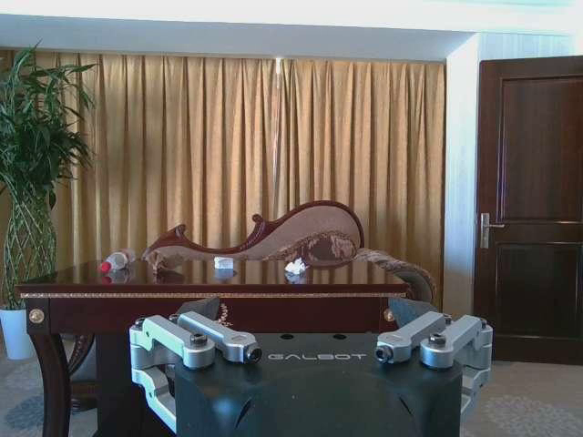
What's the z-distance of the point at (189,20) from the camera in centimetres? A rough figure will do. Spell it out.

two hundred thirty-eight centimetres

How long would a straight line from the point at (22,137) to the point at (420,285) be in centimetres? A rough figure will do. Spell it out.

two hundred sixty-four centimetres

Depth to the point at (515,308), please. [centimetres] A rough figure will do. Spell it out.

two hundred thirty-nine centimetres

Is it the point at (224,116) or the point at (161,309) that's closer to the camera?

the point at (161,309)

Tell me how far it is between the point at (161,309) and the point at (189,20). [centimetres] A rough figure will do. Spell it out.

two hundred ten centimetres

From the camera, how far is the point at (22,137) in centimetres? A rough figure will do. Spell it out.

two hundred thirty-two centimetres

